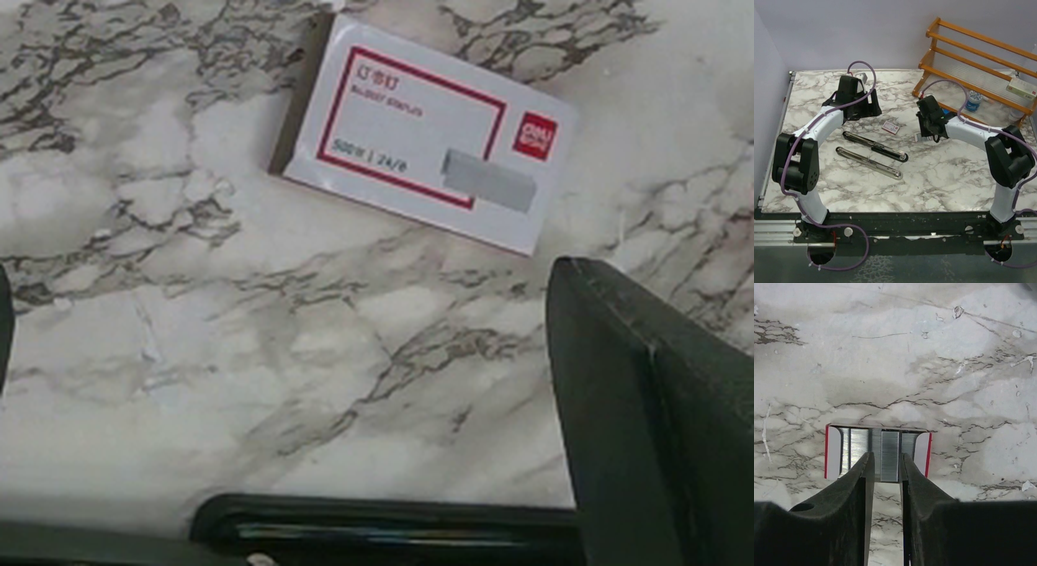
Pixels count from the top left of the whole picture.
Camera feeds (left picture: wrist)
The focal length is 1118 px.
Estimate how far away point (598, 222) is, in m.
0.292
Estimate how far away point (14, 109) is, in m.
0.234
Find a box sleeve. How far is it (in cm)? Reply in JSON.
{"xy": [425, 134], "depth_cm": 25.9}
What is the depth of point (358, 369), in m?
0.271
